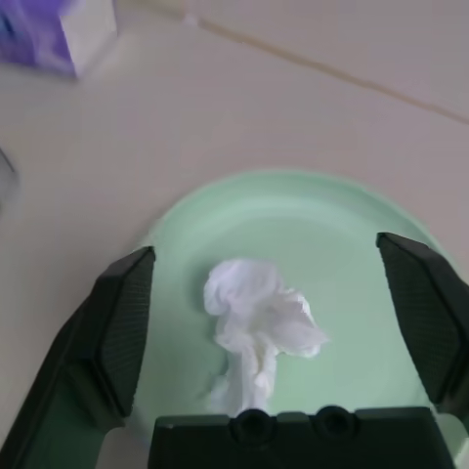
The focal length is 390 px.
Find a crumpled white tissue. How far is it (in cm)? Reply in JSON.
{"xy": [258, 327], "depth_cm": 20.7}
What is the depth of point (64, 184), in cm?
26.2
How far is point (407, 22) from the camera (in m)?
0.423
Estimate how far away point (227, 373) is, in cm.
19.7
